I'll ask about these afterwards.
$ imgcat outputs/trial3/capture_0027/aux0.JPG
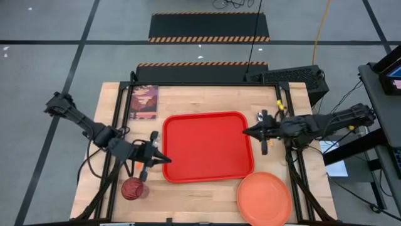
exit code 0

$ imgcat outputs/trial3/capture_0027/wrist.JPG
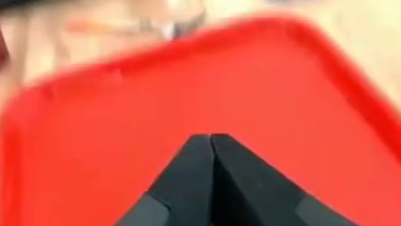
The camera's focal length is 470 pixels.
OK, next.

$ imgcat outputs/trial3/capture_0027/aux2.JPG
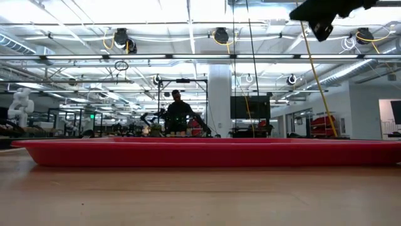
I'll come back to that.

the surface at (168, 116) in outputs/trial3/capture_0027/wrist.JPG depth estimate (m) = 0.458
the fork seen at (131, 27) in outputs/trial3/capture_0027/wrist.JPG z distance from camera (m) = 0.580
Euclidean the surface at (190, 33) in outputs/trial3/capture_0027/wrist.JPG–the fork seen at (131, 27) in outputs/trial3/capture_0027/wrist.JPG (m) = 0.102
